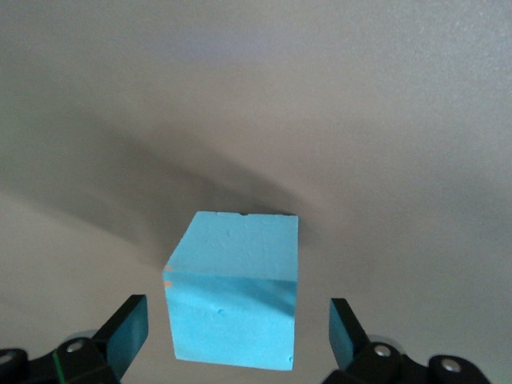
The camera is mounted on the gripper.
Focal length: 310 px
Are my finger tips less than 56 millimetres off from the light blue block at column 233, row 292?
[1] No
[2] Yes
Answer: [2] Yes
